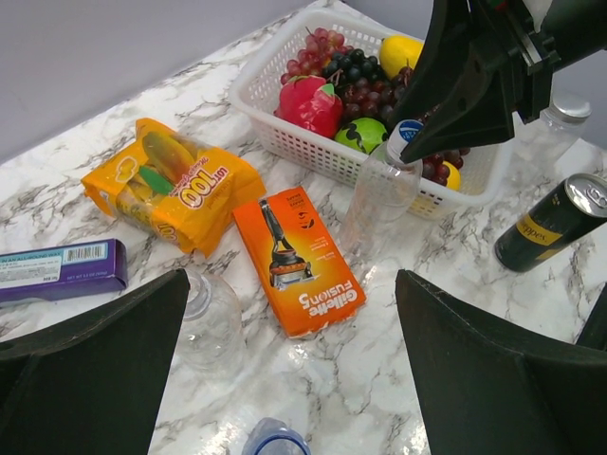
<question>fingertips to the metal lid near column 586, row 189, forward component along the tool axis only?
A. 32.9 cm B. 19.1 cm</question>
<answer>B</answer>
<question>I'm aiming for the orange razor box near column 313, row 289: left or right from here?
A. right B. left</question>
<answer>A</answer>
<question>Distance between end-effector fingertips and the white basket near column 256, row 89?
A. 41.9 cm B. 28.7 cm</question>
<answer>A</answer>
<question>What is the remaining forward travel for the fingers to reach the orange razor box?
A. 30.9 cm B. 14.3 cm C. 6.6 cm D. 3.1 cm</question>
<answer>B</answer>
